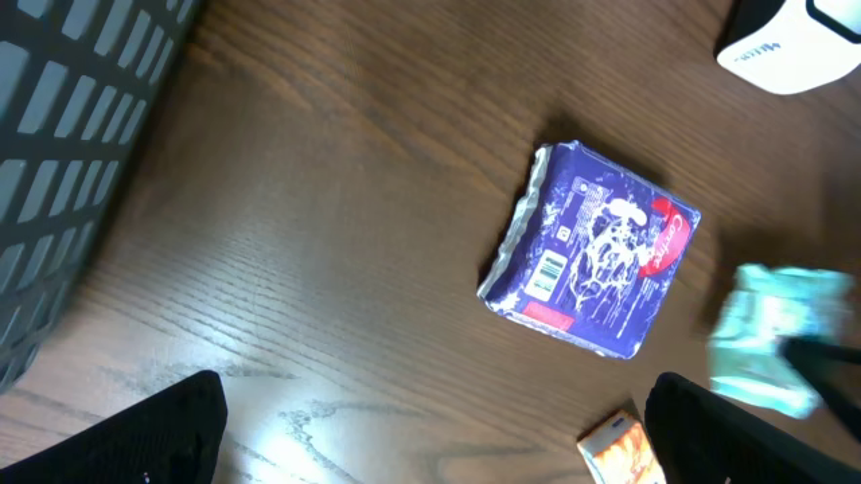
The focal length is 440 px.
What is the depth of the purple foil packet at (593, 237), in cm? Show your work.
True size ≈ 12.5 cm
Edge pixels: (551, 334), (624, 170)
Size in pixels = sqrt((624 - 551)^2 + (334 - 170)^2) = 180 px
Depth = focal length * true size / size in pixels = 440 * 12.5 / 180 = 30.6 cm
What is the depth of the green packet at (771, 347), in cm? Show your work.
True size ≈ 11.2 cm
Edge pixels: (752, 404), (799, 269)
Size in pixels = sqrt((799 - 752)^2 + (404 - 269)^2) = 143 px
Depth = focal length * true size / size in pixels = 440 * 11.2 / 143 = 34.5 cm
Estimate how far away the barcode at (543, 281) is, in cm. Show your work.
True size ≈ 3.3 cm
Edge pixels: (535, 298), (556, 254)
Size in pixels = sqrt((556 - 535)^2 + (298 - 254)^2) = 49 px
Depth = focal length * true size / size in pixels = 440 * 3.3 / 49 = 29.6 cm
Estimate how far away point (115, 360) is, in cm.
29.2
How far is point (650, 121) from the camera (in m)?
0.362
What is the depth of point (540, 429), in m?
0.377
